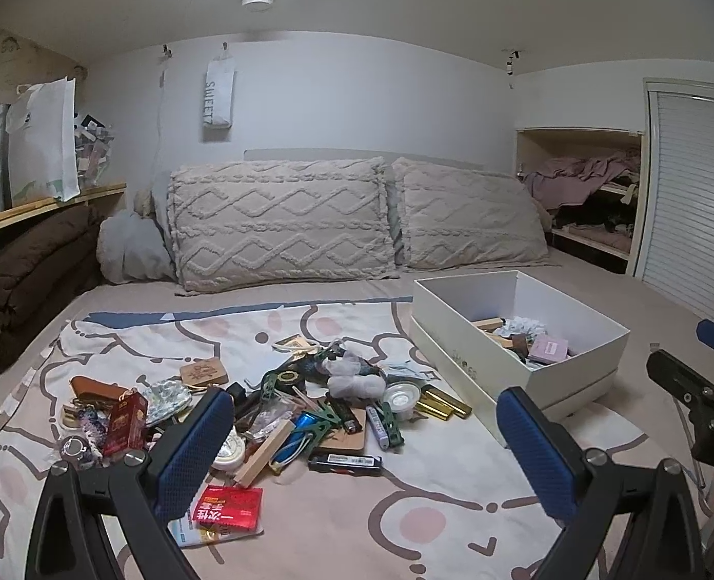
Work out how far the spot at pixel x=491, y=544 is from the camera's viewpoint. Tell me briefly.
199 millimetres.
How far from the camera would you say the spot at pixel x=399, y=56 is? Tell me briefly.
1154 millimetres from the camera.
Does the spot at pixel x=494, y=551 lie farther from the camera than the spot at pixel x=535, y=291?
No
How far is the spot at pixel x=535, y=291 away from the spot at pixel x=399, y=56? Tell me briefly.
Estimated: 1238 millimetres.
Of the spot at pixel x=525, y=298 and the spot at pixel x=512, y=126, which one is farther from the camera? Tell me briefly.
The spot at pixel x=512, y=126 is farther.
